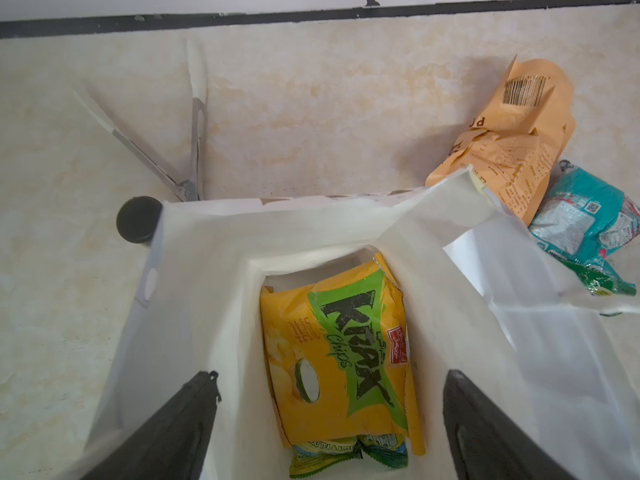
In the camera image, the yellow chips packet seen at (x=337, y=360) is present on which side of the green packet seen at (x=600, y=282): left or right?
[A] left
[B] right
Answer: A
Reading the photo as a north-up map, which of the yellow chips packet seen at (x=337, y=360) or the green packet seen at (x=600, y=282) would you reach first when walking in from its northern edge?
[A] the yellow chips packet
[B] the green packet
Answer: B
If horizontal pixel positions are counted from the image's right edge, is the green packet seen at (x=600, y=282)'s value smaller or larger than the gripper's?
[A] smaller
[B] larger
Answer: A
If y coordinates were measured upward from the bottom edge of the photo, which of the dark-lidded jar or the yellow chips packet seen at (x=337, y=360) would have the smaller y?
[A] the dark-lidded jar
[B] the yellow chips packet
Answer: B
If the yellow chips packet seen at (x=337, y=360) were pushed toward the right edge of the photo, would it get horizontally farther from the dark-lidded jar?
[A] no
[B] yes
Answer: B
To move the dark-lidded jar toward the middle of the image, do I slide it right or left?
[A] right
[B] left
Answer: A
